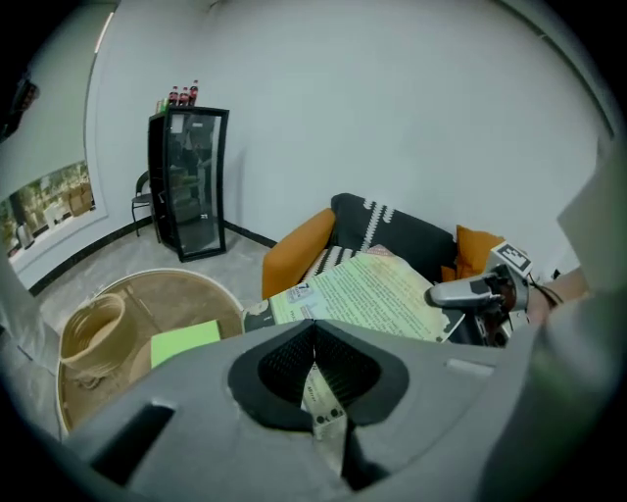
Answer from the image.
Q1. does the black cabinet near x=185, y=181 sit closer to the lens than the book near x=378, y=294 does
(Y/N)
A1. N

Q2. From where this photo was taken, how far away is the surface at x=239, y=266? Give it in cm. No need to be exact.
A2. Depth: 106 cm.

Q3. Give me the range from the camera to the surface at x=255, y=168. Give it in cm. No need to be exact.
A3. I'd estimate 101 cm.

Q4. Give the depth of the surface at x=229, y=232 relative to the camera. Give it in cm. No need to be exact.
A4. About 139 cm.

Q5. What depth would a depth sensor at the camera report for the surface at x=294, y=207? Give it in cm. No need to be exact.
A5. 104 cm from the camera.

